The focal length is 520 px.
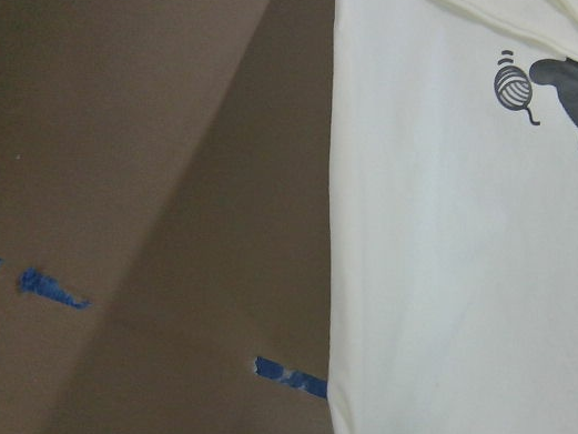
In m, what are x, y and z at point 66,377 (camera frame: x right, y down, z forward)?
(-0.116, 0.084, 0.273)

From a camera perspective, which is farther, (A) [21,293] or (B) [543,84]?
(B) [543,84]

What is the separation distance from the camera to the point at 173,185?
0.29 meters

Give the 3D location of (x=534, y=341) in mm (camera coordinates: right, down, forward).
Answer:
(155, 79, 321)

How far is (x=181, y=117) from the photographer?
0.29 m

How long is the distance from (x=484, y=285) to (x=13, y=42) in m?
0.30

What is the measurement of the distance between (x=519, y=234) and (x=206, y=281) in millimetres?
199

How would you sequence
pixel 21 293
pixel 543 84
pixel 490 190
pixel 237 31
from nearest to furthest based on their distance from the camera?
pixel 21 293
pixel 237 31
pixel 490 190
pixel 543 84

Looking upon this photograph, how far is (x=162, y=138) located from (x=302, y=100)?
0.09 m

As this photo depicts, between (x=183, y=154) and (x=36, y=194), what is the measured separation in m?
0.08

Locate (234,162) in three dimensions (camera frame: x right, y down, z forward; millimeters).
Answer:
(-31, -32, 301)

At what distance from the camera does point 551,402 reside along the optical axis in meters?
0.32

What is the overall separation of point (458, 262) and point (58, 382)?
0.23 m

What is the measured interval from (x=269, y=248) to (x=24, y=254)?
0.13 m

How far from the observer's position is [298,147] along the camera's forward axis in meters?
0.31

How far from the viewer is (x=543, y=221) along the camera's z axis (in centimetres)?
33.4

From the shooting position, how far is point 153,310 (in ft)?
0.94

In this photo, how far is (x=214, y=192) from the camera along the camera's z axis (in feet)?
0.98

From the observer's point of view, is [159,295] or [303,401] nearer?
[159,295]

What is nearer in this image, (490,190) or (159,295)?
(159,295)

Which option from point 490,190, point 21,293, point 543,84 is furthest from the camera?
point 543,84

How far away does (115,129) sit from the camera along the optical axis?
28.4cm

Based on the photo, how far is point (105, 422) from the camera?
0.913 feet
